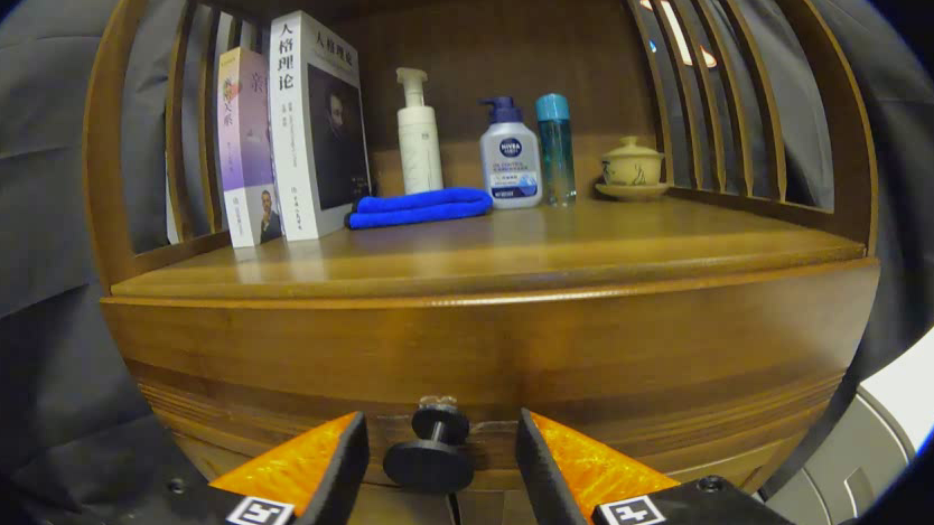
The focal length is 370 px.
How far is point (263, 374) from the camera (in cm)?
17.0
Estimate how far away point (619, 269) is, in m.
0.141
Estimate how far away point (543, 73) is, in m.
0.415
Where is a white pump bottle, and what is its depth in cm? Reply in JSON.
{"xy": [418, 114], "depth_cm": 35.9}
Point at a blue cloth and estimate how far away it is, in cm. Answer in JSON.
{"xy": [447, 204], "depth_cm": 33.0}
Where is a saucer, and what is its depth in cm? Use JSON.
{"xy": [626, 193], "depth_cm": 36.1}
